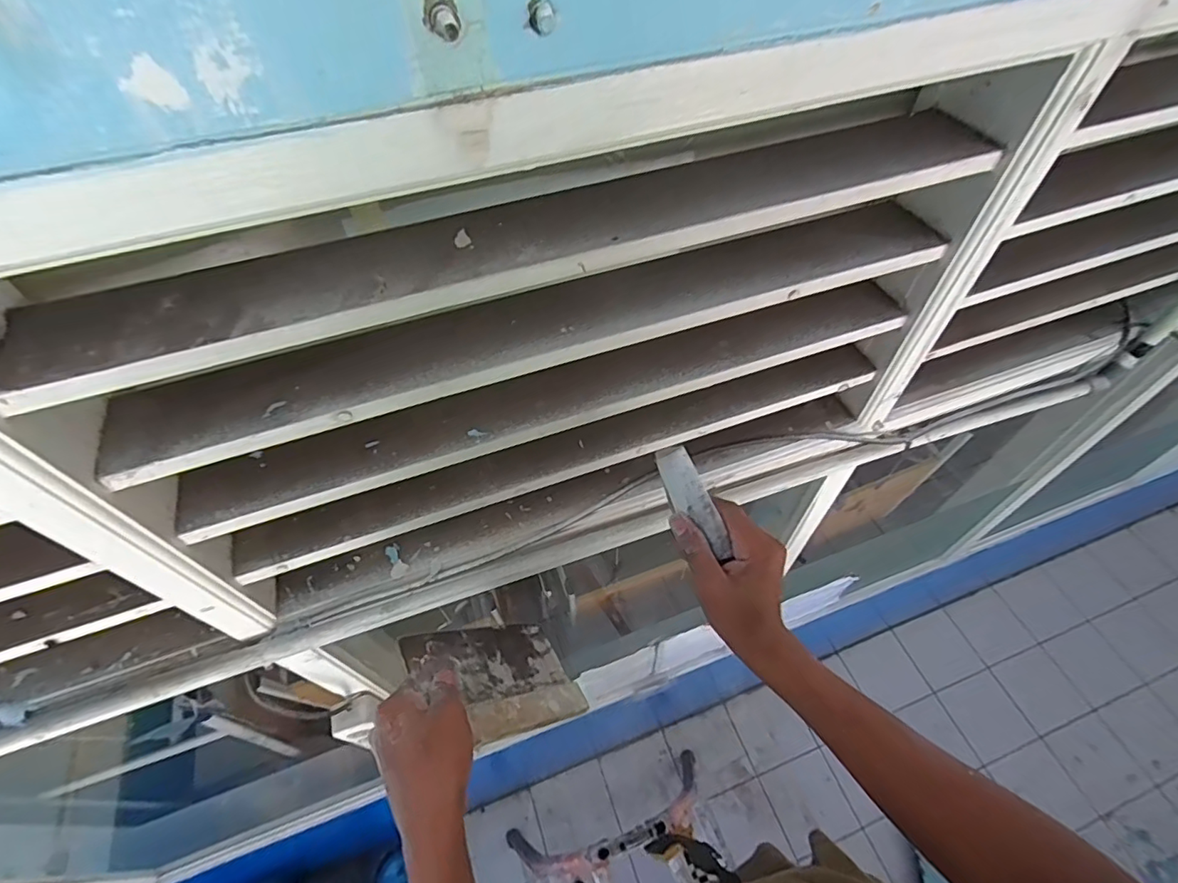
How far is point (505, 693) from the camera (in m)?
0.525
